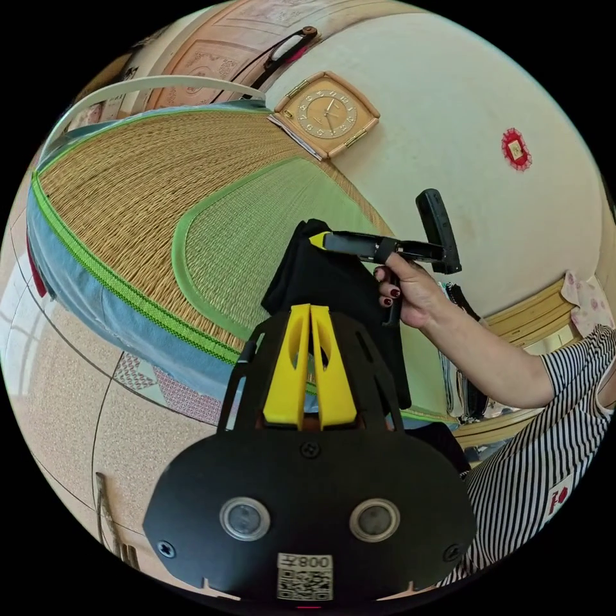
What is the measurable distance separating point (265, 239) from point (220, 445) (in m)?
0.346

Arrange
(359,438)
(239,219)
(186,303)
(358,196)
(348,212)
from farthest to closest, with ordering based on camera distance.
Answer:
(358,196)
(348,212)
(239,219)
(186,303)
(359,438)

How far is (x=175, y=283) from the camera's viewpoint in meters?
0.198

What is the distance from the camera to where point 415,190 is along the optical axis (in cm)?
90.6

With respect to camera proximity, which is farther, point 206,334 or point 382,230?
point 382,230

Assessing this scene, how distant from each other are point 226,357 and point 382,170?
1287mm

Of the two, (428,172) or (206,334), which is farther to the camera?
(428,172)

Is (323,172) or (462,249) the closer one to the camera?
(323,172)

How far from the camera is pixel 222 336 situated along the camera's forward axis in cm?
22.3

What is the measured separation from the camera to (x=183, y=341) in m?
0.192

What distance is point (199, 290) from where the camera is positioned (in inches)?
8.50

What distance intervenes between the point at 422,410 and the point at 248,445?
852 millimetres

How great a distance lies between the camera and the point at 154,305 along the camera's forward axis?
171 millimetres

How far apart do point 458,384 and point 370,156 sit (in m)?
1.893

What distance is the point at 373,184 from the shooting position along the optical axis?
0.968 meters

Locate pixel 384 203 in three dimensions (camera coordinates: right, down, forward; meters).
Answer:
(0.530, -0.782, 1.074)

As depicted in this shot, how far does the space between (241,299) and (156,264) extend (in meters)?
0.133

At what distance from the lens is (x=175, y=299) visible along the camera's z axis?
0.192 meters

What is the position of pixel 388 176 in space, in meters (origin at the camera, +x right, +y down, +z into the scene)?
(0.503, -0.878, 0.889)

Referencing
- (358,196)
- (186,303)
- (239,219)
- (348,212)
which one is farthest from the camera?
(358,196)

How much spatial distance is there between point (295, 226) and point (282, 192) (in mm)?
132

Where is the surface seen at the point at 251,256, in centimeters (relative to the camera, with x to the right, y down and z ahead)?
(-10.1, -9.9, 29.3)

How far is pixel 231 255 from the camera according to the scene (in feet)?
0.879
